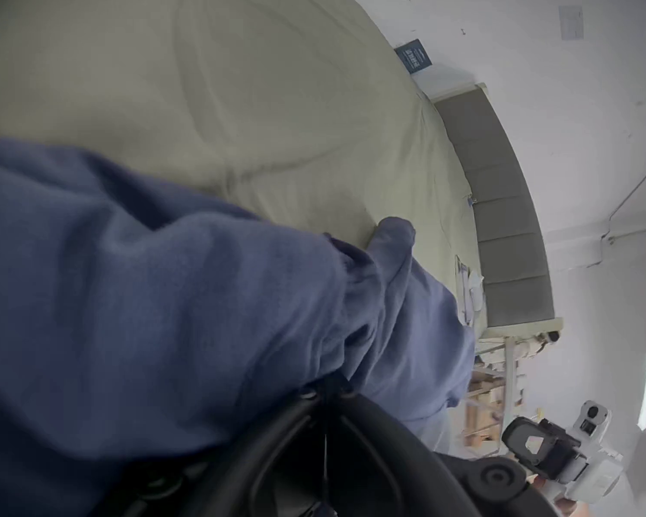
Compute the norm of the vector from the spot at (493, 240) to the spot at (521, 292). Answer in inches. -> 8.9 in.
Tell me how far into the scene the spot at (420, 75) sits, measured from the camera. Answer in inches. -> 38.8 in.
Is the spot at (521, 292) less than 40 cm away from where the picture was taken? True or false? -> False.
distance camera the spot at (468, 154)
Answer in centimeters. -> 89.8 cm.
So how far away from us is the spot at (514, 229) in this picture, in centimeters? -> 75.4 cm.
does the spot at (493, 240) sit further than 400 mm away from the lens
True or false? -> True.
